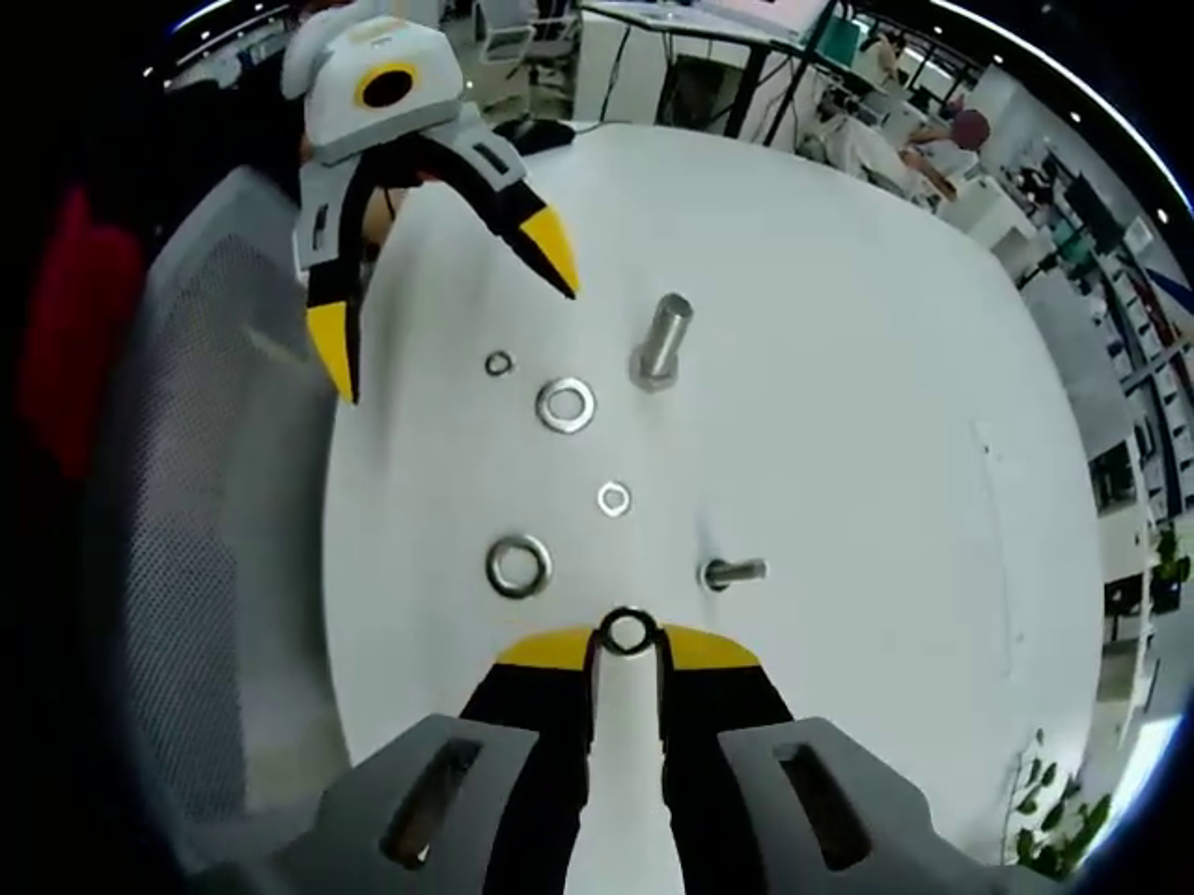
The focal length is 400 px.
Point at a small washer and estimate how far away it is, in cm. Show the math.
Location: (569, 383)
Edges: (536, 405), (594, 405)
Apparent span = 594 − 536 = 58 px
Physical span ≈ 3.5 cm
Depth = focal length × physical span / apparent span = 400 × 3.5 / 58 = 24.1 cm
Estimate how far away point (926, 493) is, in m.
0.251
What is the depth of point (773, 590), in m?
0.215
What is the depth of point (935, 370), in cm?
30.1
